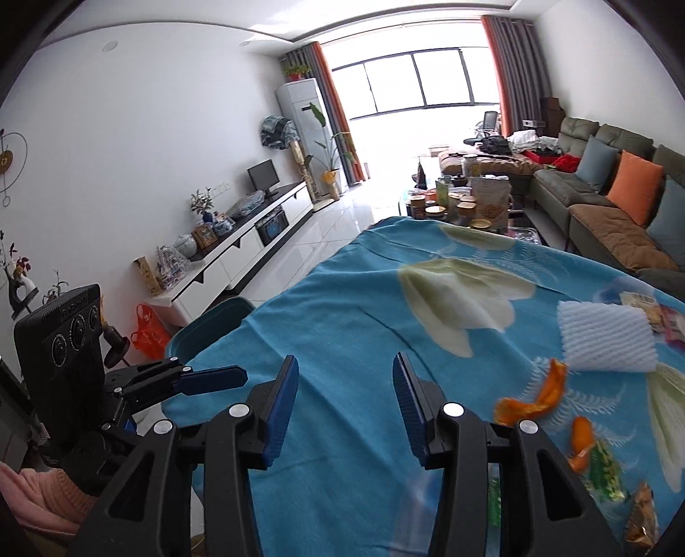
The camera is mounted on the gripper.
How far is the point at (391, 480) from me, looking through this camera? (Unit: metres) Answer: 0.14
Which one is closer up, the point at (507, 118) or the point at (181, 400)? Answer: point at (181, 400)
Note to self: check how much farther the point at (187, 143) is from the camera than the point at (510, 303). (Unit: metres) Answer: 1.42
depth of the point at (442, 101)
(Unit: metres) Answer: 3.45
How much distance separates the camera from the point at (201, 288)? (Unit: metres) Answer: 1.58
